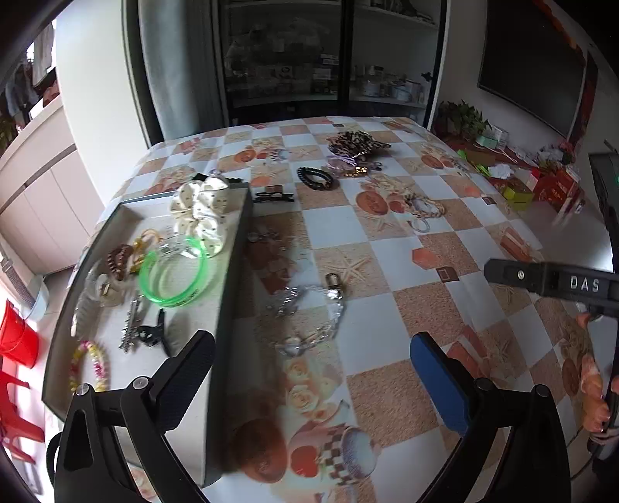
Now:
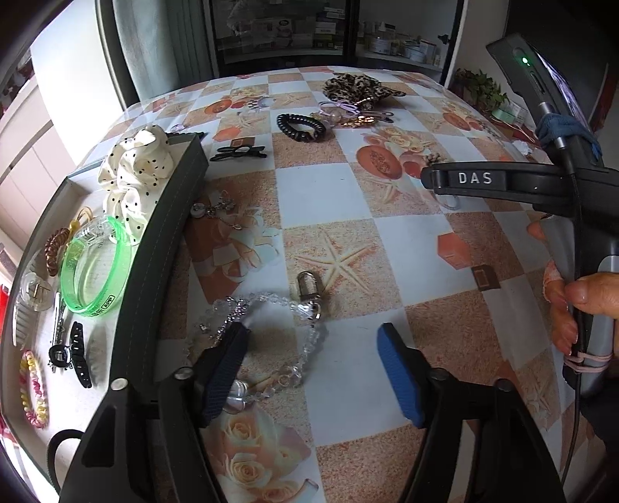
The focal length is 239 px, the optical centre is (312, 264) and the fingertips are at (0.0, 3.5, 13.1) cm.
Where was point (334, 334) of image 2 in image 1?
[350, 307]
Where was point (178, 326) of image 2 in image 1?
[249, 308]
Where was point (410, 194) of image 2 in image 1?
[393, 224]
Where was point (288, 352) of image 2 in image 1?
[324, 319]
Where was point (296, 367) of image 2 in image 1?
[330, 327]
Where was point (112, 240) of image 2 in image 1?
[184, 254]
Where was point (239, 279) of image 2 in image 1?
[288, 279]
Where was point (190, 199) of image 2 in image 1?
[246, 229]
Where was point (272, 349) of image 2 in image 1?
[314, 318]
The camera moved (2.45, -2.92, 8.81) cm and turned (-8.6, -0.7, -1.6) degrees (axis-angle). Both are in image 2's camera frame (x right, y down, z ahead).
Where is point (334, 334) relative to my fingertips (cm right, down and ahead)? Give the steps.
Same point in image 1: (350, 307)
Lens distortion: small
Without the rotation = (350, 307) rotated by (8.6, 0.7, 1.6) degrees = (352, 272)
Disparity in y = 272 − 334 = -62 px
Pixels from centre = 272 − 264 = 8 px
Depth = (focal length × move down − pixels from centre × move ahead) ÷ disparity = (239 × (-2.92) − 8 × 8.81) ÷ (-62) = (-697.88 − 70.48) ÷ (-62) = -768.36 ÷ (-62) = 12.4 cm
Right of the camera = (x − centre x) × depth ÷ focal length = (334 − 312) × 12.4 ÷ 239 = 1.1 cm
Down from the camera = (y − centre y) × depth ÷ focal length = (334 − 264) × 12.4 ÷ 239 = 3.6 cm
From the fingertips = (right, down, depth) − fingertips = (1.1, 3.6, 12.4) − (0.0, 3.5, 13.1) = (1.1, 0.1, -0.7) cm
Would closing now pinch that exact spot? yes
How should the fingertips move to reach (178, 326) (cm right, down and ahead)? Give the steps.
Same point in image 1: (249, 308)
Lens distortion: too large to triangulate
Estimated depth ≈ 12.2 cm
Right of the camera ≈ -7.9 cm
Down from the camera ≈ 3.7 cm
From the fingertips = (right, down, depth) − fingertips = (-7.9, 3.7, 12.2) − (0.0, 3.5, 13.1) = (-7.9, 0.2, -0.9) cm
Would closing now pinch that exact spot? no
